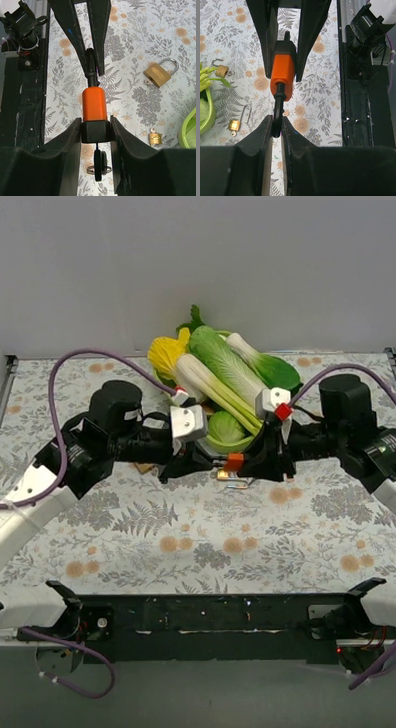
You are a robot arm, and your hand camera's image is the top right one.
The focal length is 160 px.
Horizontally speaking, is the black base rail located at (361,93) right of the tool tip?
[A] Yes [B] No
A
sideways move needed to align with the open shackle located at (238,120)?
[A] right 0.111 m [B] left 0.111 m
B
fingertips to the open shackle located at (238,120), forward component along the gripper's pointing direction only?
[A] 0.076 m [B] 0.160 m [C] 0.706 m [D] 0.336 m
B
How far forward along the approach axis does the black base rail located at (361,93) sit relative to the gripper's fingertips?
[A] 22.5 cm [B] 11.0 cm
A
